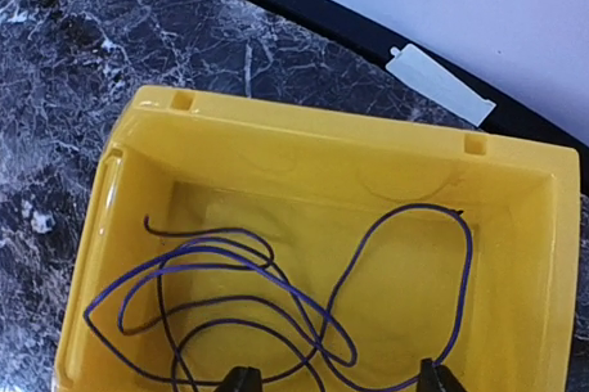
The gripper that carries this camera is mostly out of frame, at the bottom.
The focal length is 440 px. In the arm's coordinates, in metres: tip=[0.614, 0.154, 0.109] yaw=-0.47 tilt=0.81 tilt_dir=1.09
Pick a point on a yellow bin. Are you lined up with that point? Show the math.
Yellow bin: pixel (300, 175)
Going straight down, the gripper lands at: (338, 357)
Offset right in the image ≈ -0.013 m
Offset up in the image ≈ 0.068 m
Image right, in the arm's axes = (cos(yaw), sin(yaw)) = (cos(-0.47), sin(-0.47)) = (0.892, -0.453)
Image up, in the arm's axes = (-sin(yaw), cos(yaw)) = (0.453, 0.892)
Move = offset right × image right + offset up × image up = -0.013 × (0.892, -0.453) + 0.068 × (0.453, 0.892) = (0.019, 0.067) m
Goal = tip + move = (0.614, 0.154) + (0.019, 0.067) = (0.633, 0.221) m
Distance to move = √(0.019² + 0.067²) = 0.070 m
Lined up (within 0.02 m)? 0.070 ≥ 0.02, so no
